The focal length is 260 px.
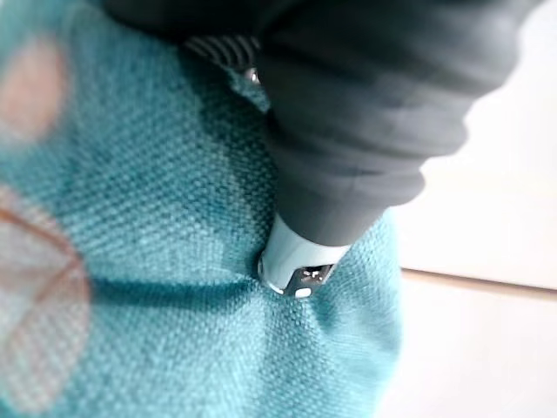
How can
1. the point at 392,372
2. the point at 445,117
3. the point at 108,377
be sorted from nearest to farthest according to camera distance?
1. the point at 445,117
2. the point at 108,377
3. the point at 392,372

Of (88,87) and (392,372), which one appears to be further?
(392,372)

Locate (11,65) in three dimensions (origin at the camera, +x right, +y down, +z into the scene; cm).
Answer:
(-8.4, -4.6, 7.9)

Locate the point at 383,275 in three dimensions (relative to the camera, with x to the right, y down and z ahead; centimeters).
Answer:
(4.0, 2.4, 10.5)

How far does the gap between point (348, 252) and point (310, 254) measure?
0.018 m

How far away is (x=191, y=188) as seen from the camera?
8.4 centimetres

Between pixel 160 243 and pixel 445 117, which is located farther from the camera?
pixel 160 243

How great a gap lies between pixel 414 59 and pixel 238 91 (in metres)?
0.056

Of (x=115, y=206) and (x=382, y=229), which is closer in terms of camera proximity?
(x=115, y=206)

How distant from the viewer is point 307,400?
11.1cm

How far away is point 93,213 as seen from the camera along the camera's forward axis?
79mm

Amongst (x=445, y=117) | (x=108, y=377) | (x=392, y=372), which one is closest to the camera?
(x=445, y=117)

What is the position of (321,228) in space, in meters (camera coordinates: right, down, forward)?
(0.012, 0.004, 0.084)

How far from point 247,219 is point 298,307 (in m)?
0.043

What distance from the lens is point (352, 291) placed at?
4.15 inches

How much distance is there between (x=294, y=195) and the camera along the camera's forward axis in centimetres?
7.9

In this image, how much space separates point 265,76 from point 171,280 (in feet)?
0.231

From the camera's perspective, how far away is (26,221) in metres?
0.079

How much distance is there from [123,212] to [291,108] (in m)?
0.058

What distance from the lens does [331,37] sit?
0.175 feet

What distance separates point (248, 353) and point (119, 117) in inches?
3.66

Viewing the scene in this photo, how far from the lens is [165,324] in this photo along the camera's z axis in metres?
0.088

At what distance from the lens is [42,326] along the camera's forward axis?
7.9 cm
